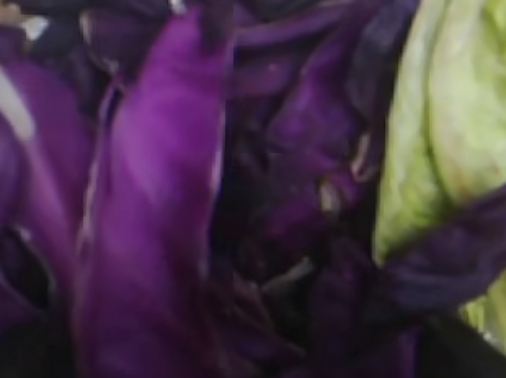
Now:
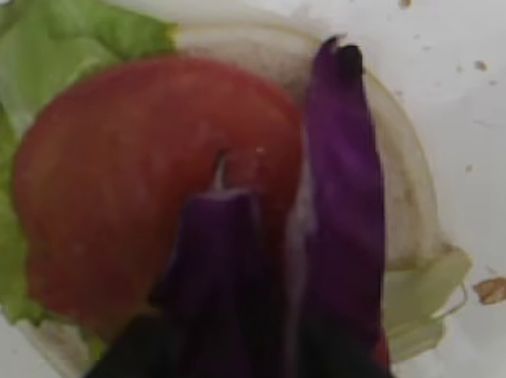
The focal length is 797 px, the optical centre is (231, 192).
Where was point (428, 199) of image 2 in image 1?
out of view
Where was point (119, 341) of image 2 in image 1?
on the gripper
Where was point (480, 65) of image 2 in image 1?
out of view
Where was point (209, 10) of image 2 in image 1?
out of view
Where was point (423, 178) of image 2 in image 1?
out of view
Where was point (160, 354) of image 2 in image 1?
on the gripper
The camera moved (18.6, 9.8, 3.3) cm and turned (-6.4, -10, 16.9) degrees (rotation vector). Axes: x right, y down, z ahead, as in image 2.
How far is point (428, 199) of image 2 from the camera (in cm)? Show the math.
Match in image 1: out of view, so can't triangulate
Depth by eye ~ 17.3 cm
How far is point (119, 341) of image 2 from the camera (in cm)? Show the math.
Match in image 1: it moves with the camera, so can't triangulate
Depth by eye ~ 10.7 cm
